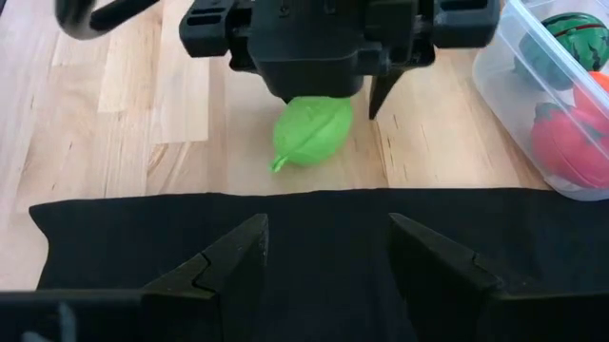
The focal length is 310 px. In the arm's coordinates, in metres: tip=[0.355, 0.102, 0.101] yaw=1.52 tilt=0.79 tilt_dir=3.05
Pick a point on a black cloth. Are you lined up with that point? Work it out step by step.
Black cloth: at (121, 238)
Spot straight below the gripper: (312, 266)
Error right in the image: about -0.124 m
Error up in the image: about 0.015 m
Image right, in the arm's axes = (cos(yaw), sin(yaw)) = (cos(1.52), sin(1.52)) = (0.051, 0.999)
Image up, in the arm's axes = (-sin(yaw), cos(yaw)) = (-0.999, 0.051)
Move = error right * image right + error up * image up = -0.124 * (0.051, 0.999) + 0.015 * (-0.999, 0.051) = (-0.021, -0.123) m
Goal = tip + move = (0.355, 0.102) + (-0.021, -0.123) = (0.334, -0.021) m
Length of the move = sqrt((-0.021)^2 + (-0.123)^2) = 0.125 m
Lined up (within 0.02 m)? 0.125 >= 0.02, so no
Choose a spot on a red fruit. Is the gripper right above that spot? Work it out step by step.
Red fruit: at (569, 156)
Spot straight below the gripper: (312, 266)
Error right in the image: about 0.186 m
Error up in the image: about 0.076 m
Image right, in the arm's axes = (cos(yaw), sin(yaw)) = (cos(1.52), sin(1.52)) = (0.051, 0.999)
Image up, in the arm's axes = (-sin(yaw), cos(yaw)) = (-0.999, 0.051)
Move = error right * image right + error up * image up = 0.186 * (0.051, 0.999) + 0.076 * (-0.999, 0.051) = (-0.066, 0.190) m
Goal = tip + move = (0.355, 0.102) + (-0.066, 0.190) = (0.289, 0.292) m
Length of the move = sqrt((-0.066)^2 + 0.190^2) = 0.201 m
Lined up (within 0.02 m)? 0.201 >= 0.02, so no
